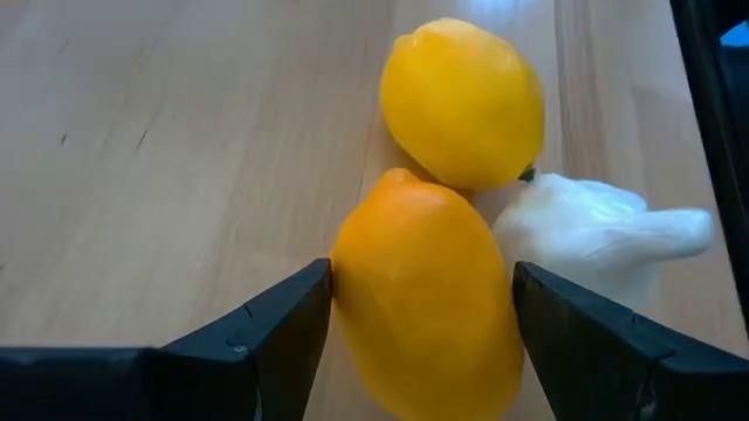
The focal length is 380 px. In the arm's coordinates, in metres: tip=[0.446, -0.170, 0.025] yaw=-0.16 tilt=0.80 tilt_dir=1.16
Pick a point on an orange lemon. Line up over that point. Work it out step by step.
Orange lemon: at (427, 291)
Where the gripper would land: (412, 280)
Error right in the image ≈ -0.001 m
Error up in the image ≈ -0.006 m
Image right, in the arm's axes = (cos(yaw), sin(yaw)) = (cos(-0.16), sin(-0.16)) = (0.987, -0.159)
Image up, in the arm's axes = (-sin(yaw), cos(yaw)) = (0.159, 0.987)
Move = error right · image right + error up · image up = -0.001 · (0.987, -0.159) + (-0.006) · (0.159, 0.987) = (-0.002, -0.006) m
Target = tip + move = (0.446, -0.170) + (-0.002, -0.006) = (0.444, -0.176) m
Distance to move = √((-0.002)² + (-0.006)²) = 0.006 m
Lined up before moving (within 0.02 m)? 0.006 < 0.02, so yes
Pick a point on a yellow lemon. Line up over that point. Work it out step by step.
Yellow lemon: at (467, 99)
Where the gripper would land: (412, 280)
Error right in the image ≈ 0.015 m
Error up in the image ≈ 0.057 m
Image right, in the arm's axes = (cos(yaw), sin(yaw)) = (cos(-0.16), sin(-0.16)) = (0.987, -0.159)
Image up, in the arm's axes = (-sin(yaw), cos(yaw)) = (0.159, 0.987)
Move = error right · image right + error up · image up = 0.015 · (0.987, -0.159) + 0.057 · (0.159, 0.987) = (0.024, 0.054) m
Target = tip + move = (0.446, -0.170) + (0.024, 0.054) = (0.470, -0.116) m
Distance to move = √(0.024² + 0.054²) = 0.059 m
Lined up before moving (within 0.02 m)? 0.059 ≥ 0.02, so no
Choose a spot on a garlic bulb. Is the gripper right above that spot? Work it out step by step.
Garlic bulb: at (597, 234)
Where the gripper would land: (412, 280)
Error right in the image ≈ 0.054 m
Error up in the image ≈ 0.014 m
Image right, in the arm's axes = (cos(yaw), sin(yaw)) = (cos(-0.16), sin(-0.16)) = (0.987, -0.159)
Image up, in the arm's axes = (-sin(yaw), cos(yaw)) = (0.159, 0.987)
Move = error right · image right + error up · image up = 0.054 · (0.987, -0.159) + 0.014 · (0.159, 0.987) = (0.056, 0.005) m
Target = tip + move = (0.446, -0.170) + (0.056, 0.005) = (0.502, -0.165) m
Distance to move = √(0.056² + 0.005²) = 0.056 m
Lined up (within 0.02 m)? 0.056 ≥ 0.02, so no
